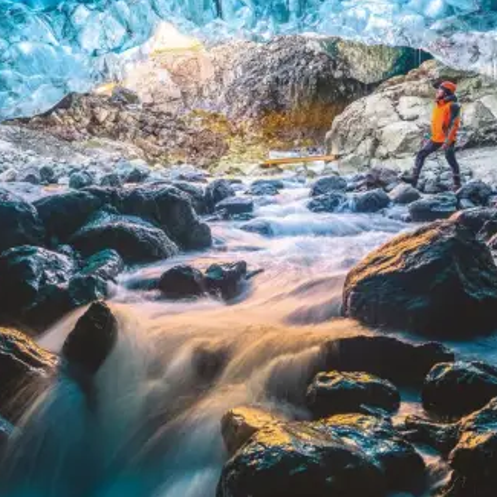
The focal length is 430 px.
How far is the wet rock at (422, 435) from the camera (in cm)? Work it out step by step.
Edges: (394, 425), (458, 438)
Physical size ≈ 32.7 cm
Apparent size = √((458 − 394)² + (438 − 425)²) = 65 px
Distance = focal length × physical size / apparent size = 430 × 32.7 / 65 = 216.3 cm
